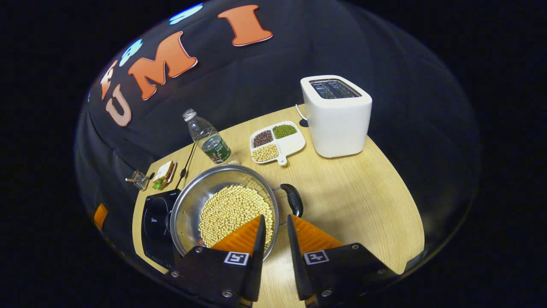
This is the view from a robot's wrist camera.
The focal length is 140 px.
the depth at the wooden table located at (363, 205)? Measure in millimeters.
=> Roughly 206 mm from the viewpoint.
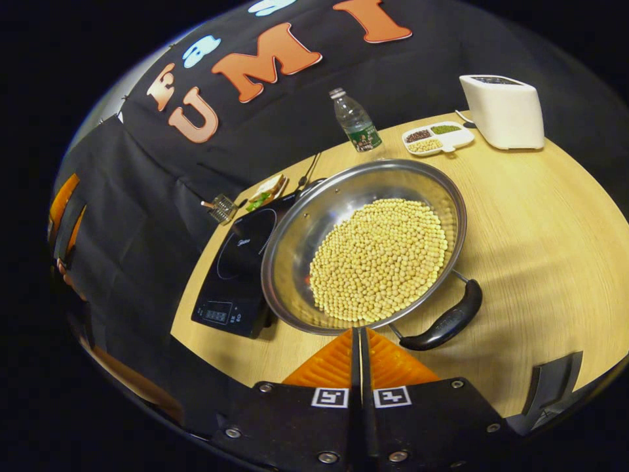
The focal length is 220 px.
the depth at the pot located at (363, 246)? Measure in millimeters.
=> Roughly 264 mm from the viewpoint.
